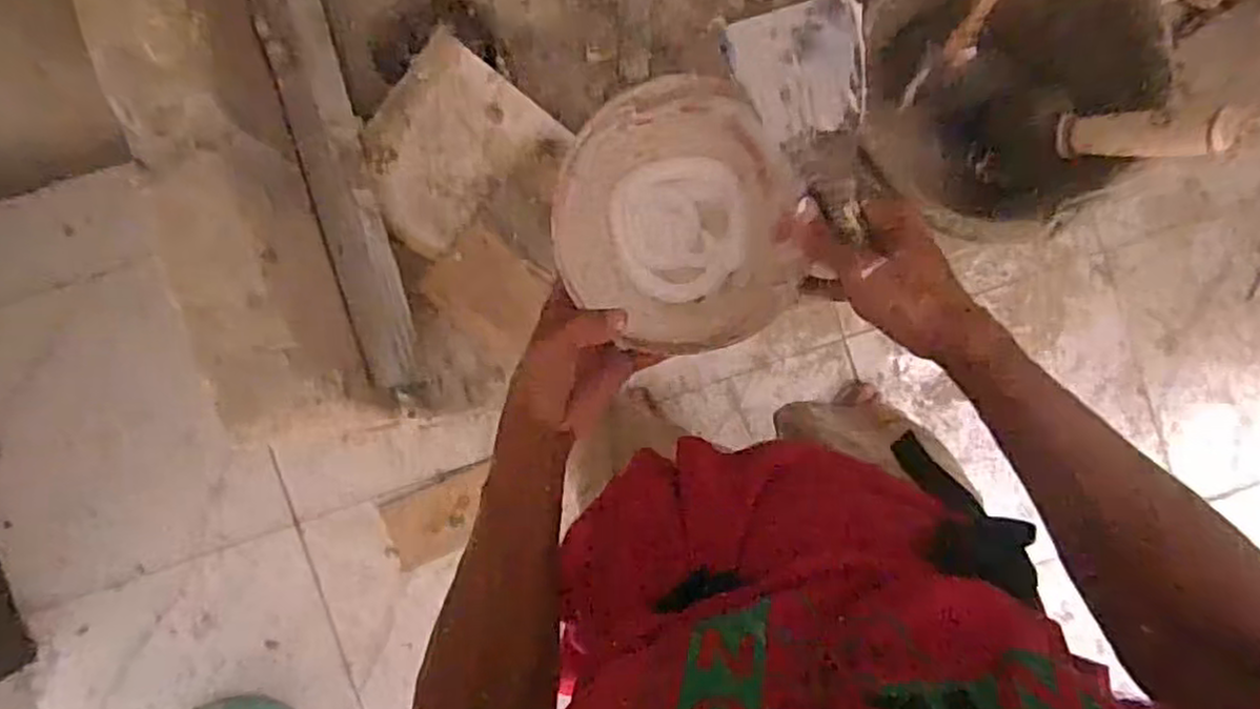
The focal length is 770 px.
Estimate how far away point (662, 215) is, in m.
0.560
